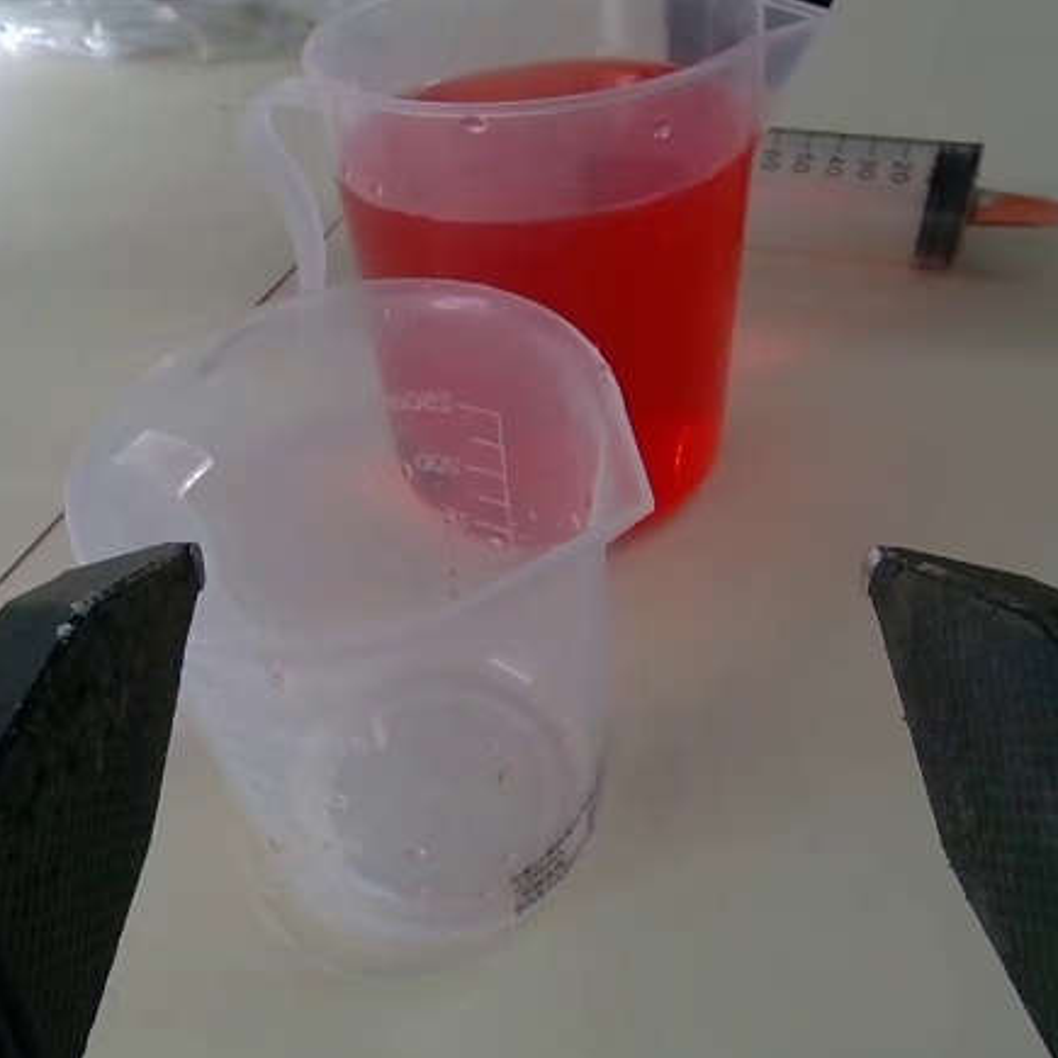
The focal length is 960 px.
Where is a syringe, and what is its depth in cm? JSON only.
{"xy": [837, 193], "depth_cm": 27.7}
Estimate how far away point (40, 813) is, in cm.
6.3
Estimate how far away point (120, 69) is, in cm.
53.8
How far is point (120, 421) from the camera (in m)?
0.150
